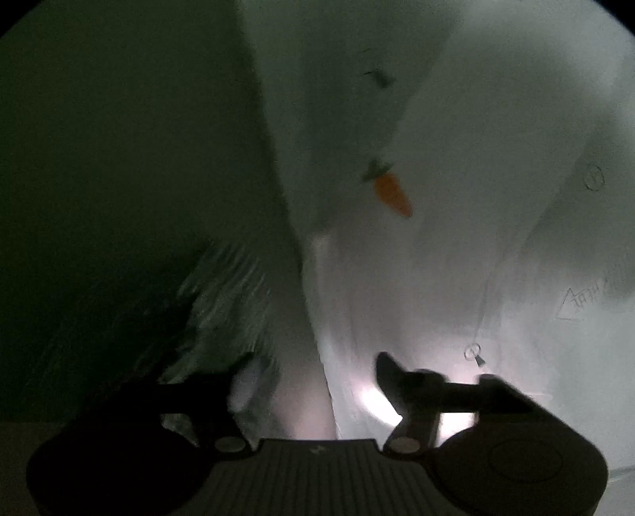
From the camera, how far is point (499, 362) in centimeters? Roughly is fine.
36 centimeters
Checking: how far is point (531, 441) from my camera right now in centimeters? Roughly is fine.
5 centimeters
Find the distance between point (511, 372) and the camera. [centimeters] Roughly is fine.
36 centimeters
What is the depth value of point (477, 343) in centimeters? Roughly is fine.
36 centimeters
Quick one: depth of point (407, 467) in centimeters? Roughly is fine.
5 centimeters
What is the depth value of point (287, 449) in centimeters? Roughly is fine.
6 centimeters
